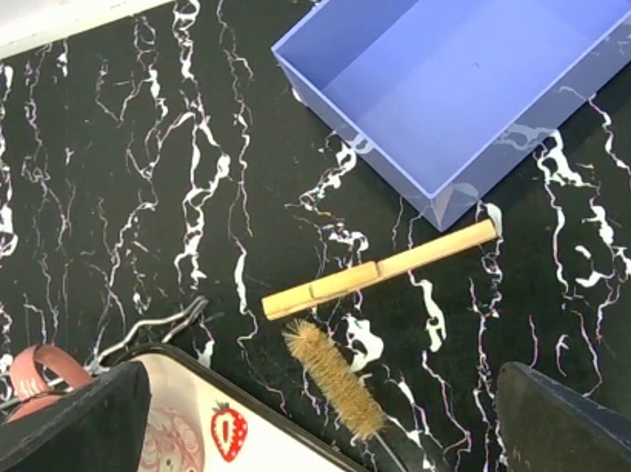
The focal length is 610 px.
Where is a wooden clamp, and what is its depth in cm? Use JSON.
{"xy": [376, 274], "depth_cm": 43.5}
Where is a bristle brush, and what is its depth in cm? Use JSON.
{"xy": [334, 377], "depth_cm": 42.3}
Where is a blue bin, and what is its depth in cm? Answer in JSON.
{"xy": [479, 77], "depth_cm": 45.9}
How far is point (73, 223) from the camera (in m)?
0.535
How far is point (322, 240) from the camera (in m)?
0.467
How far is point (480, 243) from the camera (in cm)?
43.3
